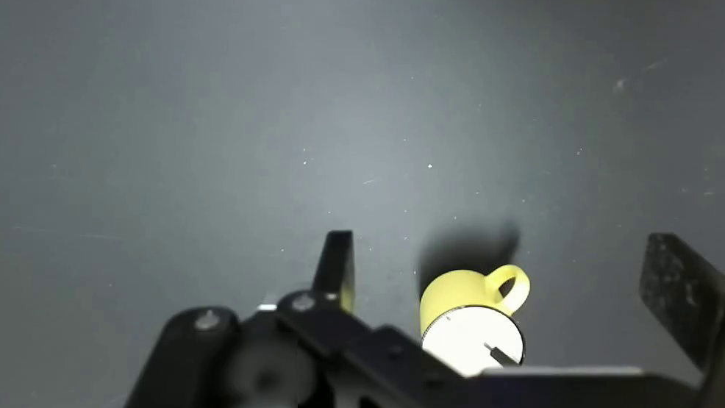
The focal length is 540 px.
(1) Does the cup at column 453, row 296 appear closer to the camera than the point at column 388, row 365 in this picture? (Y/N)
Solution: N
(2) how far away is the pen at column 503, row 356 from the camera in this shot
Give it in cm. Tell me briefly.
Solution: Estimated at 49.3 cm.
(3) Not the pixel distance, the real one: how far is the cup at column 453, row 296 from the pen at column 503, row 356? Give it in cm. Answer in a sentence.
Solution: They're about 7.1 cm apart.
